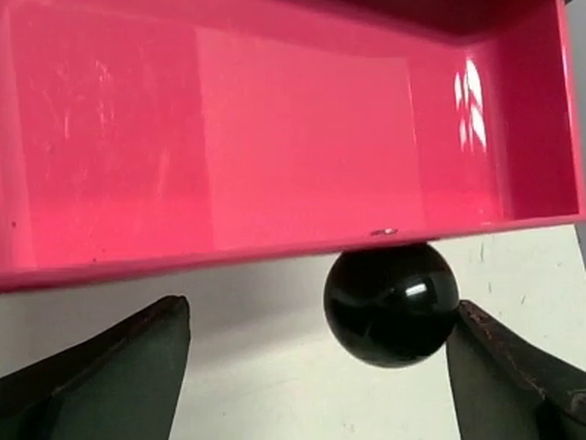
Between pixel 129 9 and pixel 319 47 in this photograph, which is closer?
pixel 129 9

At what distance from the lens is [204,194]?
0.421 feet

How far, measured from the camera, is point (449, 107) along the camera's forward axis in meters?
0.186

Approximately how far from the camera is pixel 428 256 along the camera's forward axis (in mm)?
129

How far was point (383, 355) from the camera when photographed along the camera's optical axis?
12.4 cm

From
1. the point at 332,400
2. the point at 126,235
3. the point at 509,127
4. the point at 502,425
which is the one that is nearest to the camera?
the point at 502,425

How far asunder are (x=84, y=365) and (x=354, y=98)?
3.89 inches

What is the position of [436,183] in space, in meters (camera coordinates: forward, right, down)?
(0.179, 0.045, -0.011)

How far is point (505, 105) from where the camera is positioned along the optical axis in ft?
0.637

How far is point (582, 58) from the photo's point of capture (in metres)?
0.548

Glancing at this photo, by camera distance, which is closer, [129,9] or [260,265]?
[129,9]

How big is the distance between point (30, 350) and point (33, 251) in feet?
0.419

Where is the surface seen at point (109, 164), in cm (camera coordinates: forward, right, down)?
(11.5, -3.5, -1.1)

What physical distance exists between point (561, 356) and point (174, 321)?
41.0 centimetres

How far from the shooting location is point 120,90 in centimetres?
11.7

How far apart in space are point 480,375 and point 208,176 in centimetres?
7.0

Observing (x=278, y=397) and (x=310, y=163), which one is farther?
(x=278, y=397)

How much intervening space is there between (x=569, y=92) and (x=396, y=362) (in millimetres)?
110

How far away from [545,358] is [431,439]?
265mm

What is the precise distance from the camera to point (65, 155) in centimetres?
10.9

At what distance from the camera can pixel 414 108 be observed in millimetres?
175

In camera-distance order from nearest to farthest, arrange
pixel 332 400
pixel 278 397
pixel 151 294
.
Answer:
pixel 151 294 < pixel 278 397 < pixel 332 400

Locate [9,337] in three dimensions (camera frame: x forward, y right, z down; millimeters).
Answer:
(211, -100, 42)
